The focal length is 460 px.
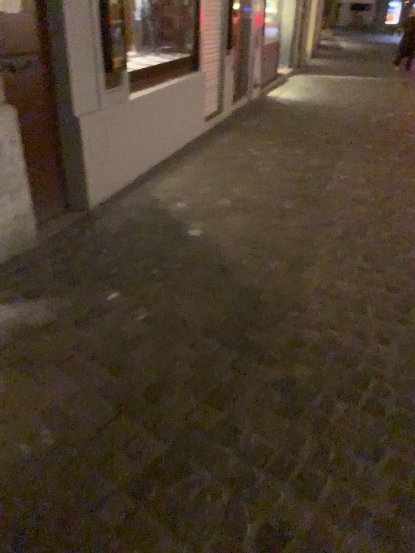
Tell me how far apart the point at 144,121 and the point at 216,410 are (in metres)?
2.81

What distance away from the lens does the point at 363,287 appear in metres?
2.54

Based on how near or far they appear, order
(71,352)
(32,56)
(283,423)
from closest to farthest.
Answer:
(283,423), (71,352), (32,56)

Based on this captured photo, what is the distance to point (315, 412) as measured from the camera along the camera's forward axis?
5.63 feet

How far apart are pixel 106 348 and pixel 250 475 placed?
0.83m

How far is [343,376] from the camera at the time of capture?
1893 millimetres

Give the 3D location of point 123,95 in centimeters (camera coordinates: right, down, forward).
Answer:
(-61, -128, 338)

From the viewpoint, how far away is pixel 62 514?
133cm

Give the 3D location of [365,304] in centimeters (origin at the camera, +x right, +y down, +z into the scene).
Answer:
(82, 18, 239)

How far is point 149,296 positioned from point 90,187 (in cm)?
127

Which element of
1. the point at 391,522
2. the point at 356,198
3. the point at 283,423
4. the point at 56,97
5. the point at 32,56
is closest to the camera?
the point at 391,522

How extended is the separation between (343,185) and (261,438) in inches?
117

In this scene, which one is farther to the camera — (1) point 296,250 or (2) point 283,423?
(1) point 296,250

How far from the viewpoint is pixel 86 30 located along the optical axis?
2.86 m

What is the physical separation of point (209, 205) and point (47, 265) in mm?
1353

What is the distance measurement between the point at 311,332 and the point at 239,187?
196 centimetres

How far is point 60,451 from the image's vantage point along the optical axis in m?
1.51

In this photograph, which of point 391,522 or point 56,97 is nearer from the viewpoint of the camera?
point 391,522

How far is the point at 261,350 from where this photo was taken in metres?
2.03

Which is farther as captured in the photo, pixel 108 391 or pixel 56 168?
pixel 56 168

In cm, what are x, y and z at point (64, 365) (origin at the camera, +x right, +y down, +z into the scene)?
(-57, 38, 186)

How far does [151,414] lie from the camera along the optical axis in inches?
65.6

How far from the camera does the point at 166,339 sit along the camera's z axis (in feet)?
6.76
